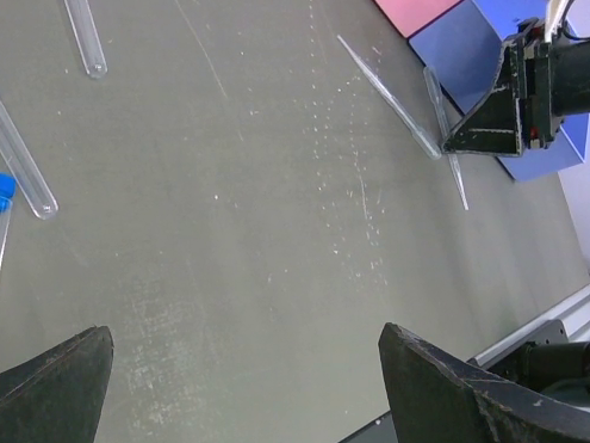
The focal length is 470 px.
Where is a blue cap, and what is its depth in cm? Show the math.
Position in the image: (0, 188)
Endpoints: (1, 173), (1, 211)
Size in the image = 211 - 173 = 38 px
Physical size: about 1.9 cm
Distance from the camera = focal length * physical size / size in the image = 470 * 1.9 / 38 = 23.5 cm
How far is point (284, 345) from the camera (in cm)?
32.5
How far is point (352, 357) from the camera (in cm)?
35.9
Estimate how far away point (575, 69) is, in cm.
36.5
